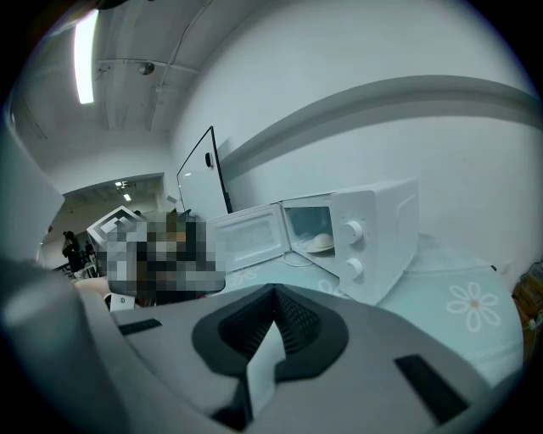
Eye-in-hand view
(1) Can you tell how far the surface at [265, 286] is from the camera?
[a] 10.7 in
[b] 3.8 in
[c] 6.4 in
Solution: b
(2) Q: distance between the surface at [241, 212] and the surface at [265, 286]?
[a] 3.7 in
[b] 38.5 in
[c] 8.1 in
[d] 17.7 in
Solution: d
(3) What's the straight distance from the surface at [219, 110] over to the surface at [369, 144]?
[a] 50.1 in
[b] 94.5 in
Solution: a
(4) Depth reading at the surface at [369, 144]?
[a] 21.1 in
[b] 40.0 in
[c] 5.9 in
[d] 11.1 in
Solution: a
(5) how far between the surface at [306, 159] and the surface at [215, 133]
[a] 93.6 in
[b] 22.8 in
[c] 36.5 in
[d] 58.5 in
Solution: c
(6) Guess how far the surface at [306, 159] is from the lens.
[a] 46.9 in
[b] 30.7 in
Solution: b
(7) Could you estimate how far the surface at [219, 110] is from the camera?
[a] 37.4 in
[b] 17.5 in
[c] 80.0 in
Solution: a
